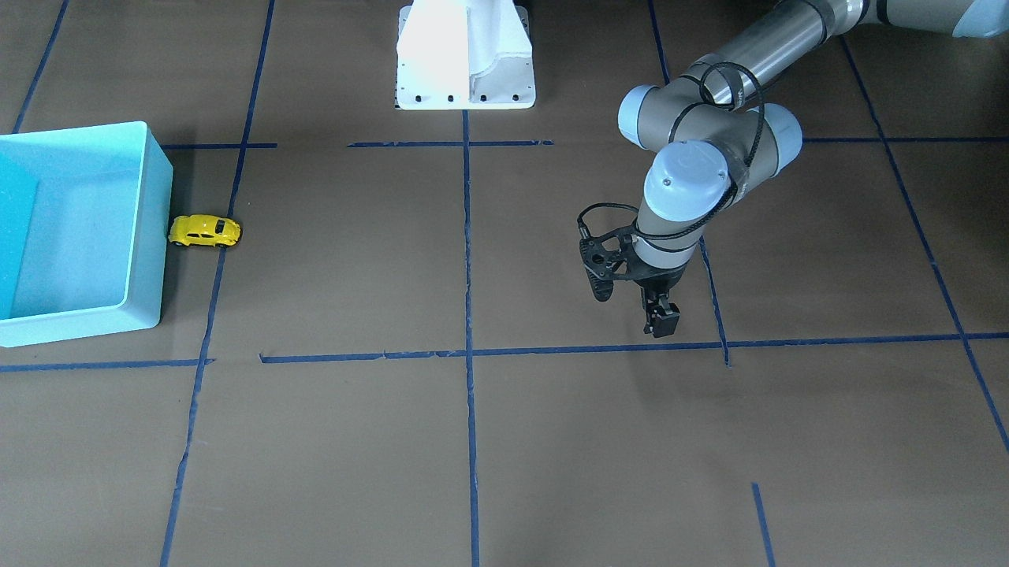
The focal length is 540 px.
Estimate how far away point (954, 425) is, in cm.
81.9
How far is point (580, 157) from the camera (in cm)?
99.4
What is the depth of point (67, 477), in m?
0.741
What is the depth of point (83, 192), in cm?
91.4
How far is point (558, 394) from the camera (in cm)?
81.4
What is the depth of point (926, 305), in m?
0.903
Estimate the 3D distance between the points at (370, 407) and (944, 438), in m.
0.855
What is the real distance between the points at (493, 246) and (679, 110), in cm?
37.6
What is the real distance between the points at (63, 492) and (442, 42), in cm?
90.3
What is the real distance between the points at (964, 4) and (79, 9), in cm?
147.7
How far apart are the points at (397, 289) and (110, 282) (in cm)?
44.5
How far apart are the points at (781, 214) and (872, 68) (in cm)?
44.6
